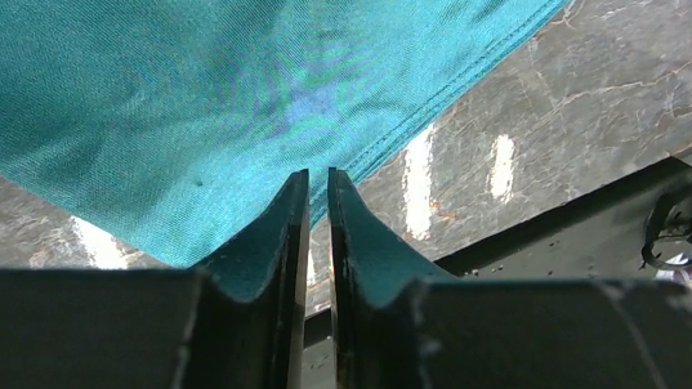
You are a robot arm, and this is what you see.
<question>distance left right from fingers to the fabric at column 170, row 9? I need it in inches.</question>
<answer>Left by 1.5 inches</answer>
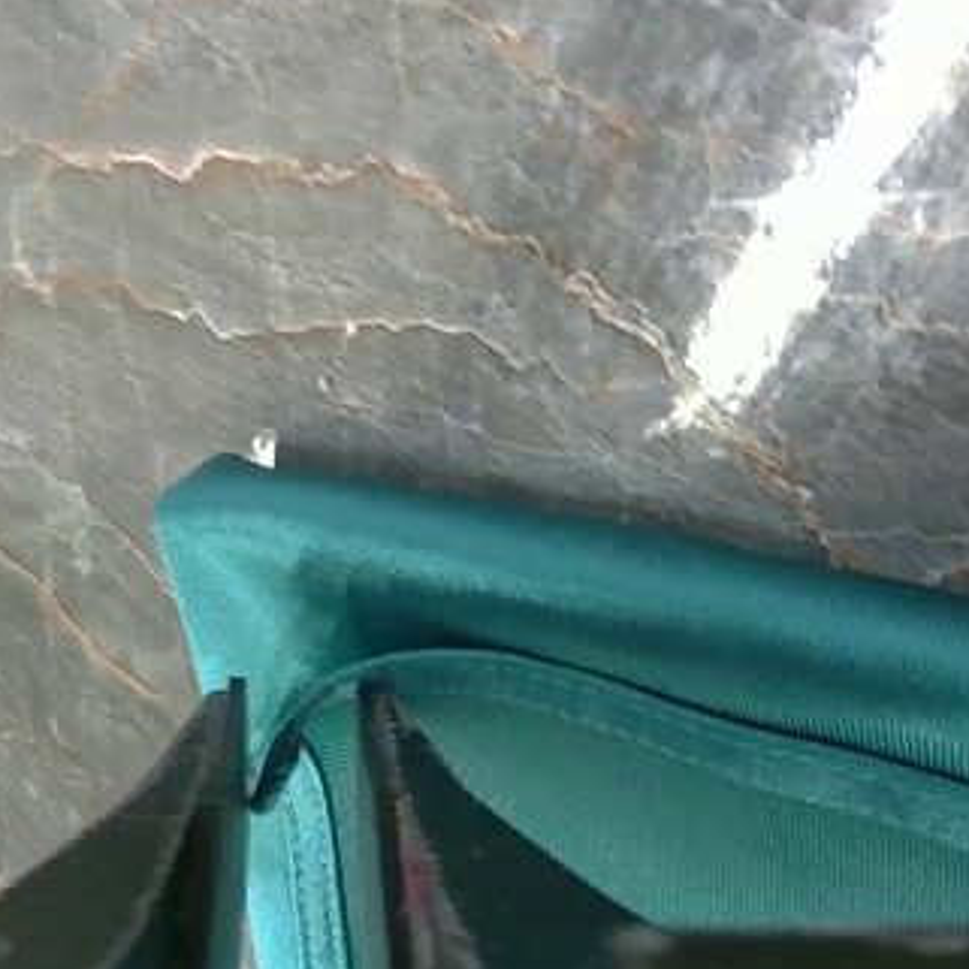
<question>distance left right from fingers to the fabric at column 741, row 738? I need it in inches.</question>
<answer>Right by 1.8 inches</answer>
